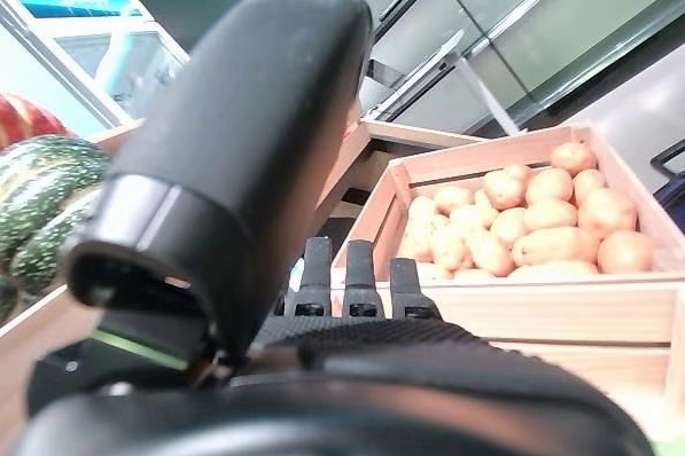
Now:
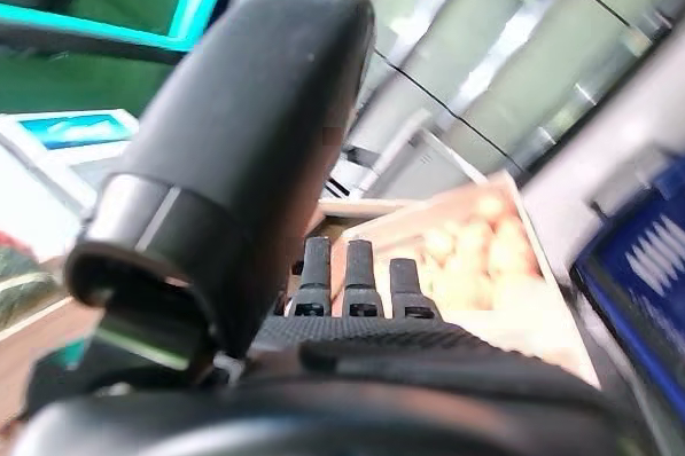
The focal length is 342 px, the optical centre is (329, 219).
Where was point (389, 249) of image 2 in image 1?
[439, 183]
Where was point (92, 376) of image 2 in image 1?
on the gripper
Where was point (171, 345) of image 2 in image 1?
on the gripper
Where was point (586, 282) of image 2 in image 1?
hidden
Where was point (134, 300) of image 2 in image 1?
on the gripper
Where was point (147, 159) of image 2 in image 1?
on the gripper
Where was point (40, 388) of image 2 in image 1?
on the gripper
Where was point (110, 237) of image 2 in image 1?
on the gripper
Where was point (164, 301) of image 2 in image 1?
on the gripper
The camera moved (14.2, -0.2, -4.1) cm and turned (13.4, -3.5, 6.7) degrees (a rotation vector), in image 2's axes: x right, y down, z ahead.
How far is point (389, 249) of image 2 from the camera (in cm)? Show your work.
Match in image 1: (439, 183)
Lens distortion: small
With the camera's turn undone = (439, 183) rotated by (-13.4, 3.5, -6.7) degrees = (462, 249)
Shift in x = 462 - 389 = 73 px
Pixels from centre = 462 - 329 = 133 px
Depth = (focal length * move right - pixels from centre * move ahead) / shift = (342 * 14.2 - 133 * (-4.1)) / 73 = (4856.4 - (-545.3)) / 73 = 5401.7 / 73 = 74.0 cm
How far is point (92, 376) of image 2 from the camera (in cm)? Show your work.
Match in image 1: it moves with the camera, so can't triangulate
Depth ≈ 5.0 cm
